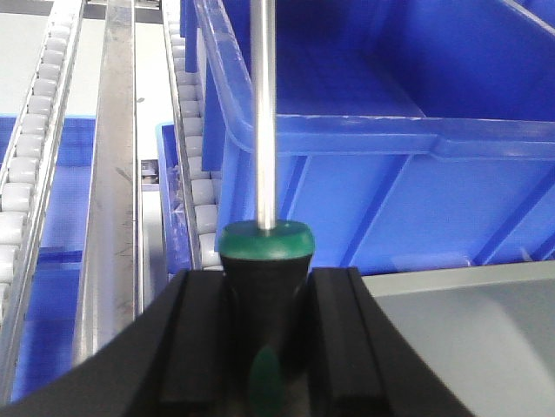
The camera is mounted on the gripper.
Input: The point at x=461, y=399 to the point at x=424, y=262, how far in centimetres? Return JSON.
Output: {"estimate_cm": 11.3}
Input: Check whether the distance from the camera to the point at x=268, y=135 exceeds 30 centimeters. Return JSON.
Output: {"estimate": false}
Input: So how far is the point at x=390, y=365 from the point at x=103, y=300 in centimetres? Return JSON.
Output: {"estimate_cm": 26.9}
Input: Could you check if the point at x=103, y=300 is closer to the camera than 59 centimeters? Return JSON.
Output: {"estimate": true}
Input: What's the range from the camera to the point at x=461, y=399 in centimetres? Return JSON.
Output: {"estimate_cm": 32.4}
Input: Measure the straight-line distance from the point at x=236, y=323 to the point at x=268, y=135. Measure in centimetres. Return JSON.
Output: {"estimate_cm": 4.8}
